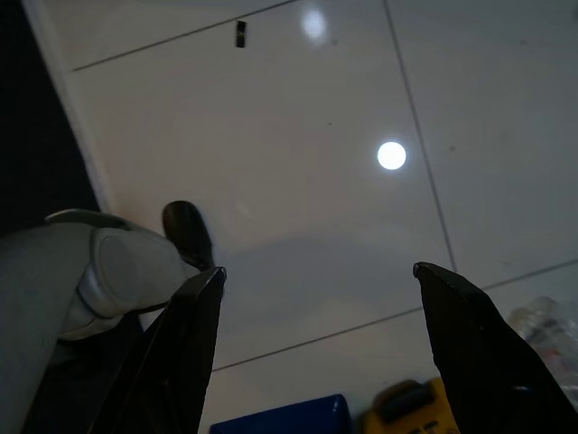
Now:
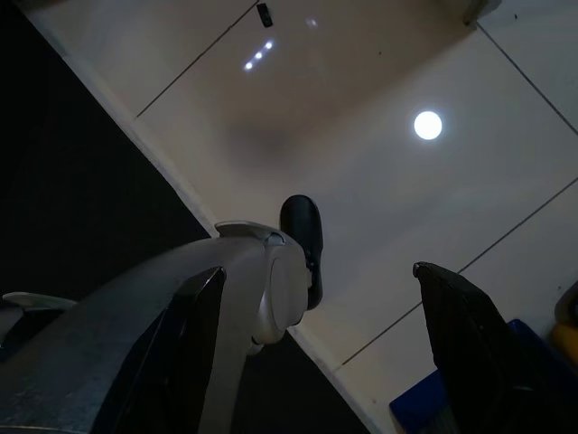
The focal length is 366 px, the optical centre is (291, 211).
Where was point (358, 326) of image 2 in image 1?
hidden
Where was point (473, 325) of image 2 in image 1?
on the gripper
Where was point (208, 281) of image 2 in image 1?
on the gripper
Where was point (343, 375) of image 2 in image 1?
hidden
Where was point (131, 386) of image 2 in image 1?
on the gripper
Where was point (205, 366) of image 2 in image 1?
on the gripper
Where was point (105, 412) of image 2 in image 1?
on the gripper
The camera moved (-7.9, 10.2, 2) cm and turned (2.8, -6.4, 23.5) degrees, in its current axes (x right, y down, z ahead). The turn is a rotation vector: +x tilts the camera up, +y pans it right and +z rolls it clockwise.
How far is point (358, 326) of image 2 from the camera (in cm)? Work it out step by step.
In image 1: hidden, so can't triangulate
Depth by eye ≈ 62.4 cm
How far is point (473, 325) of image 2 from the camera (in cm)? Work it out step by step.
In image 1: it moves with the camera, so can't triangulate
Depth by eye ≈ 7.8 cm
